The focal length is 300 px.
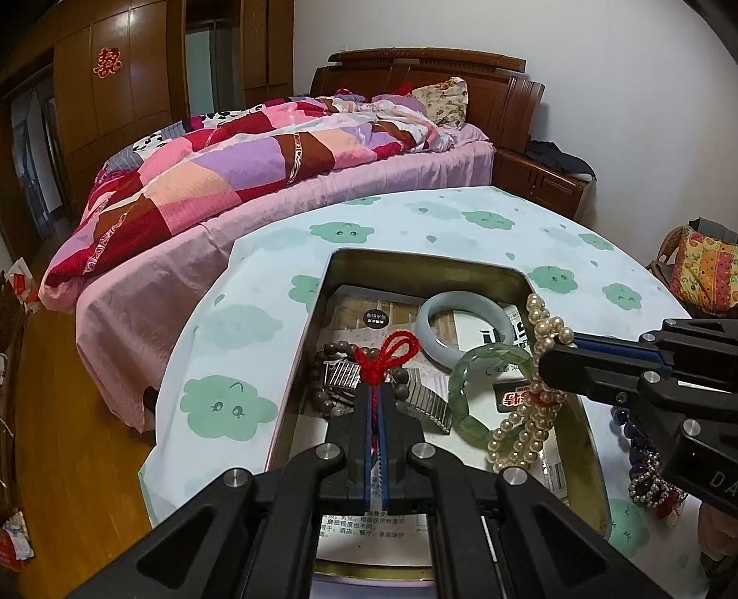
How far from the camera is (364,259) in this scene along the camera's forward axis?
0.22 meters

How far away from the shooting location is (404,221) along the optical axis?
0.34 m

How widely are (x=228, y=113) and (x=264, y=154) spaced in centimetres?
142.0

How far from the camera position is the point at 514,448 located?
124mm

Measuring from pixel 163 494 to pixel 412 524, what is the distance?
0.14m

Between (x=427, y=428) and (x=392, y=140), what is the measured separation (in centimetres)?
118.8

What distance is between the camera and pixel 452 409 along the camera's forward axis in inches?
5.98

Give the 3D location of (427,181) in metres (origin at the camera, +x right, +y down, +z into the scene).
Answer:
(0.233, -0.476, 1.118)

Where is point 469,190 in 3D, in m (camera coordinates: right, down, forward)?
(0.153, -0.169, 0.417)

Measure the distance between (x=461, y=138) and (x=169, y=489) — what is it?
1.68m

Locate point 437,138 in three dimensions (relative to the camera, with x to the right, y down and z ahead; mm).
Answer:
(309, -732, 1183)

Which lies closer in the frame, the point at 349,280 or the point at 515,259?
the point at 349,280

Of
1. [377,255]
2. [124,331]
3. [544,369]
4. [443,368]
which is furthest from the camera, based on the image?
[124,331]

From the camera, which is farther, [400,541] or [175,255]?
[175,255]

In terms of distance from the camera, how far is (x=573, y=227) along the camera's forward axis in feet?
1.20

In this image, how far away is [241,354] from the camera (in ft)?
0.61

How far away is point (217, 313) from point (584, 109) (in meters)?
2.01

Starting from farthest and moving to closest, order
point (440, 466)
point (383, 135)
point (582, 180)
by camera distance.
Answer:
point (582, 180)
point (383, 135)
point (440, 466)

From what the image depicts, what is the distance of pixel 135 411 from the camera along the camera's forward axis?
0.60 metres

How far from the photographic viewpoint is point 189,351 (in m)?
0.19

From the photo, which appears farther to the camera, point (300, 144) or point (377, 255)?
point (300, 144)

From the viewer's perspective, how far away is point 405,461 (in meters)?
0.07

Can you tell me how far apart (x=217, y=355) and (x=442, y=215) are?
29.5 centimetres
